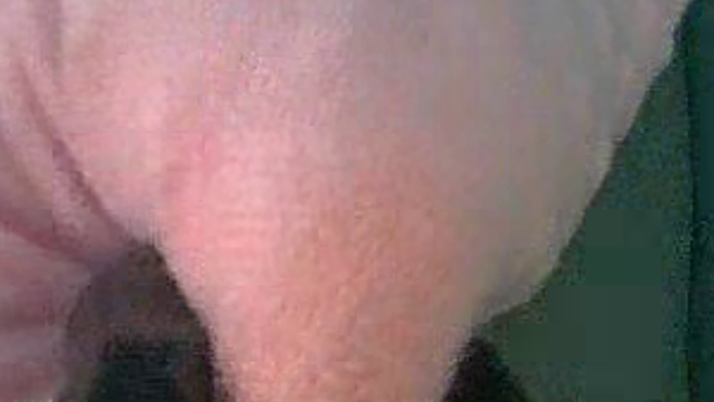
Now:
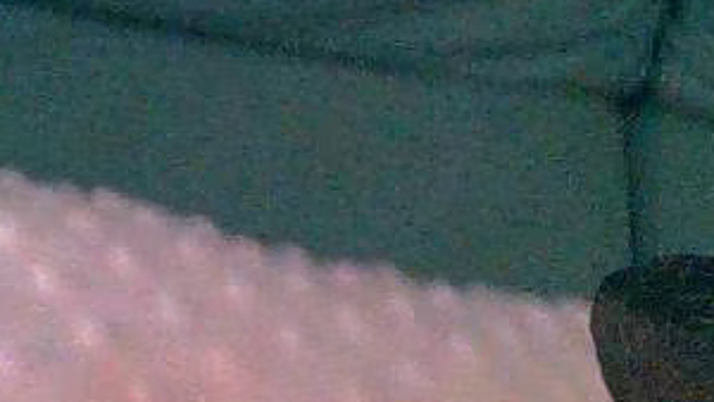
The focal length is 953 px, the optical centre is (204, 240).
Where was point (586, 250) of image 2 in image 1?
hidden
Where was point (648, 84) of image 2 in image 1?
out of view
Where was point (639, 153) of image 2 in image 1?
out of view
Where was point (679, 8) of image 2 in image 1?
out of view
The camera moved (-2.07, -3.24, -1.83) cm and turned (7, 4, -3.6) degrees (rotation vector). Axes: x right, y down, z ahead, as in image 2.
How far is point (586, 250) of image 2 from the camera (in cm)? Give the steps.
Match in image 1: hidden, so can't triangulate
Depth by eye: about 37.4 cm
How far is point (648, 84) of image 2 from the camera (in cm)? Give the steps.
Match in image 1: out of view, so can't triangulate
Depth by eye: about 44.9 cm
